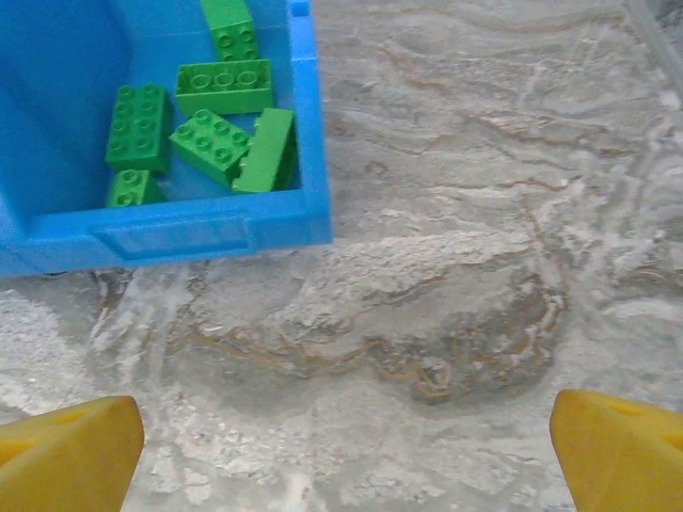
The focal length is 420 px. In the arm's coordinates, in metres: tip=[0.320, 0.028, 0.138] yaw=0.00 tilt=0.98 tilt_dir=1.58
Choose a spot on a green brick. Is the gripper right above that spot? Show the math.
Green brick: at (221, 88)
Where the gripper would land: (350, 460)
Error right in the image ≈ -0.082 m
Error up in the image ≈ 0.225 m
Image right, in the arm's axes = (cos(yaw), sin(yaw)) = (cos(0.00), sin(0.00)) = (1.000, 0.000)
Image up, in the arm's axes = (-sin(yaw), cos(yaw)) = (0.000, 1.000)
Move = error right × image right + error up × image up = -0.082 × (1.000, 0.000) + 0.225 × (0.000, 1.000) = (-0.082, 0.225) m
Goal = tip + move = (0.320, 0.028) + (-0.082, 0.225) = (0.238, 0.253) m
Length of the move = √((-0.082)² + 0.225²) = 0.239 m
Lined up (within 0.02 m)? 0.239 ≥ 0.02, so no
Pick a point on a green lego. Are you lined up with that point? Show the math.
Green lego: at (211, 144)
Where the gripper would land: (350, 460)
Error right in the image ≈ -0.082 m
Error up in the image ≈ 0.175 m
Image right, in the arm's axes = (cos(yaw), sin(yaw)) = (cos(0.00), sin(0.00)) = (1.000, 0.000)
Image up, in the arm's axes = (-sin(yaw), cos(yaw)) = (0.000, 1.000)
Move = error right × image right + error up × image up = -0.082 × (1.000, 0.000) + 0.175 × (0.000, 1.000) = (-0.082, 0.175) m
Goal = tip + move = (0.320, 0.028) + (-0.082, 0.175) = (0.238, 0.203) m
Length of the move = √((-0.082)² + 0.175²) = 0.193 m
Lined up (within 0.02 m)? 0.193 ≥ 0.02, so no
